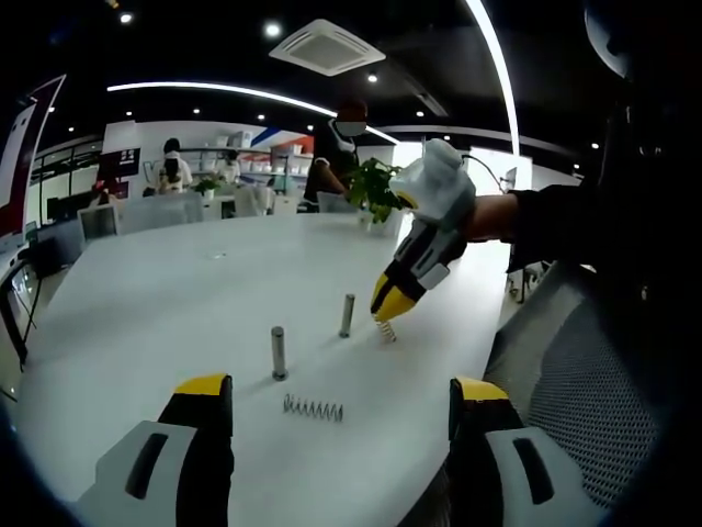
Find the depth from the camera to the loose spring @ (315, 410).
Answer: Roughly 0.178 m.
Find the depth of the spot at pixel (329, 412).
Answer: Roughly 0.178 m.
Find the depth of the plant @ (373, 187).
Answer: Roughly 0.869 m.
